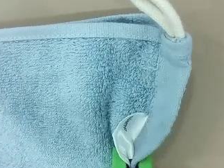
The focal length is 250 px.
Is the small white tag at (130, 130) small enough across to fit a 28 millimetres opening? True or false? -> true
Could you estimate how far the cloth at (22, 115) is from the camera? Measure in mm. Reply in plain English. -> From the viewpoint of this photo, the cloth at (22, 115) is 143 millimetres away.
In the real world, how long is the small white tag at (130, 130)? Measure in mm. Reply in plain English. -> In the real world, the longest dimension of the small white tag at (130, 130) is about 24 millimetres.
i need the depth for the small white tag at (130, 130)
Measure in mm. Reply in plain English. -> The camera is separated from the small white tag at (130, 130) by 130 millimetres.
